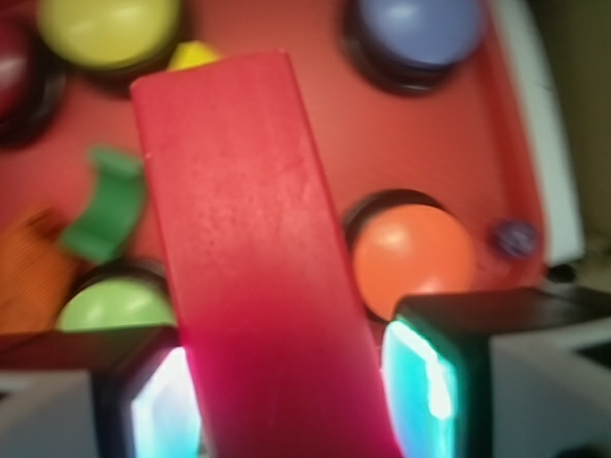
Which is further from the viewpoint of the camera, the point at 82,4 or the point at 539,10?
the point at 539,10

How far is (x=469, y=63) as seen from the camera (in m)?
0.228

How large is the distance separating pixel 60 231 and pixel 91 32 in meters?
0.115

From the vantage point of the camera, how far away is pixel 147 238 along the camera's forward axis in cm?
20.7

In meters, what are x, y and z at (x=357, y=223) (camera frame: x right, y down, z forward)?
(0.030, -0.003, 0.200)

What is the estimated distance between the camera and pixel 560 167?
247 mm

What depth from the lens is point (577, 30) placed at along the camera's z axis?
214 mm

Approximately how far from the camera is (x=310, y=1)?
0.693 ft

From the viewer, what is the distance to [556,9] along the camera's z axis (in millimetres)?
223

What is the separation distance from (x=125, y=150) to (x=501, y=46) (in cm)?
24.8

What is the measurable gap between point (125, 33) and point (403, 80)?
16.0 centimetres

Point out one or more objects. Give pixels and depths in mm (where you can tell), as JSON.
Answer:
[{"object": "red block", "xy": [255, 263]}, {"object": "red button", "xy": [0, 81], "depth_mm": 163}]

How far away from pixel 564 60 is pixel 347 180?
181mm

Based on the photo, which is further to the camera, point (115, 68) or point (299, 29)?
point (299, 29)

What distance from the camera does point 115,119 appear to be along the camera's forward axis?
0.200 metres

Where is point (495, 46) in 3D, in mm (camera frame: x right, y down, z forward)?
(123, -118, 215)

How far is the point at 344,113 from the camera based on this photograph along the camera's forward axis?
0.718 feet
